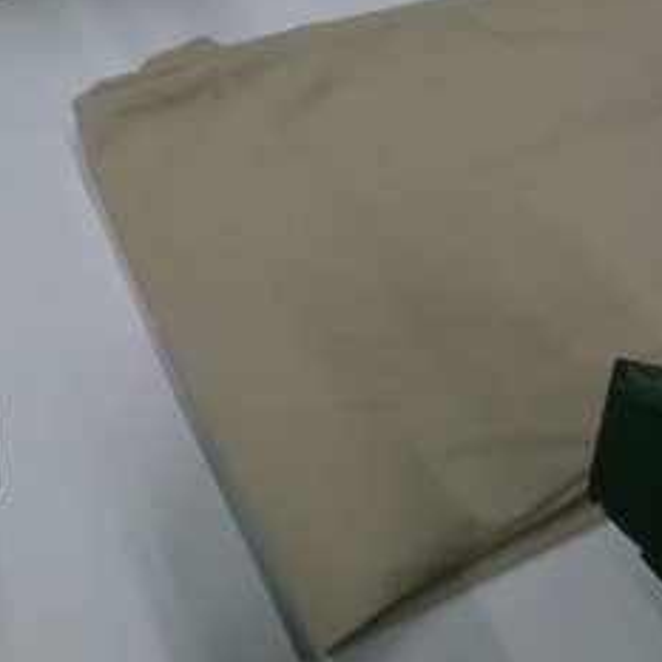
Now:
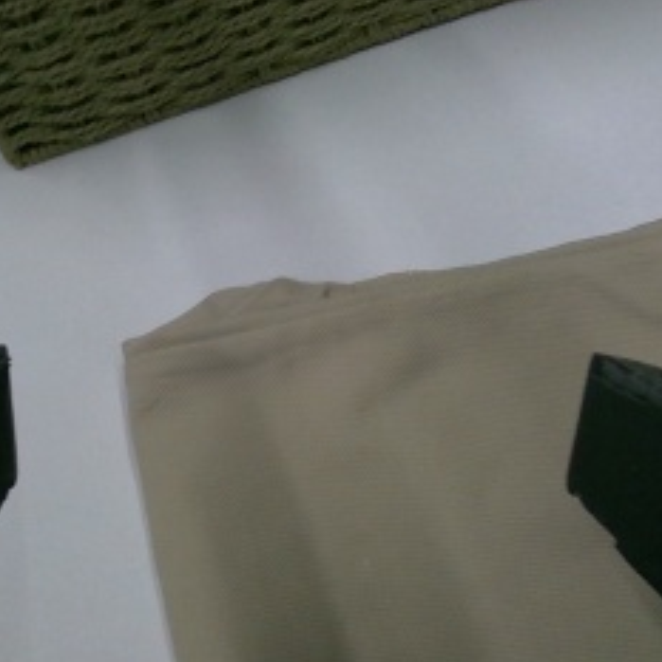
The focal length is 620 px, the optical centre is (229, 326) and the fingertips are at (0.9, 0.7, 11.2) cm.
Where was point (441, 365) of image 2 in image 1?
[345, 80]
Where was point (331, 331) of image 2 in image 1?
[251, 64]
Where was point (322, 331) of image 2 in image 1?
[244, 65]
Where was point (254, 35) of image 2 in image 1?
out of view
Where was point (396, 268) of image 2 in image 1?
[299, 22]
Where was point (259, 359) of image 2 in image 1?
[194, 92]
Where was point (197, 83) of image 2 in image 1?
out of view
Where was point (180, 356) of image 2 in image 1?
[127, 96]
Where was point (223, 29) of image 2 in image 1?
out of view
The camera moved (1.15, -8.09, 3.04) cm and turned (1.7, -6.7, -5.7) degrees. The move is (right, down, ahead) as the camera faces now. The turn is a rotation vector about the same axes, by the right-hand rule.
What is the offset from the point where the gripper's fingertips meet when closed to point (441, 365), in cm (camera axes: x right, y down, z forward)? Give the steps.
Match in image 1: (345, 80)
Lens distortion: small
Without the rotation = (345, 80) rotated by (-1.7, 6.7, 5.7) degrees = (444, 110)
Shift in y = 110 - 365 = -255 px
Pixels from centre = 110 - 326 = -216 px
Depth = (focal length * move down - pixels from centre * move ahead) / shift = (620 * (-8.09) - (-216) * 3.04) / (-255) = (-5015.8 - (-656.64)) / (-255) = -4359.16 / (-255) = 17.1 cm
Right of the camera = (x - centre x) * depth / focal length = (441 - 229) * 17.1 / 620 = 5.8 cm
Down from the camera = (y - centre y) * depth / focal length = (365 - 326) * 17.1 / 620 = 1.1 cm
From the fingertips = (right, down, depth) - fingertips = (5.8, 1.1, 17.1) - (0.9, 0.7, 11.2) = (4.9, 0.4, 5.9) cm
Between the fingers? no
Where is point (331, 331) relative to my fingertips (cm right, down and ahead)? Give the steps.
Match in image 1: (251, 64)
Lens distortion: small
Without the rotation = (251, 64) rotated by (-1.7, 6.7, 5.7) degrees = (349, 89)
Shift in y = 89 - 331 = -242 px
Pixels from centre = 89 - 326 = -237 px
Depth = (focal length * move down - pixels from centre * move ahead) / shift = (620 * (-8.09) - (-237) * 3.04) / (-242) = (-5015.8 - (-720.48)) / (-242) = -4295.32 / (-242) = 17.7 cm
Right of the camera = (x - centre x) * depth / focal length = (331 - 229) * 17.7 / 620 = 2.9 cm
Down from the camera = (y - centre y) * depth / focal length = (331 - 326) * 17.7 / 620 = 0.1 cm
From the fingertips = (right, down, depth) - fingertips = (2.9, 0.1, 17.7) - (0.9, 0.7, 11.2) = (2.0, -0.6, 6.5) cm
Between the fingers? no
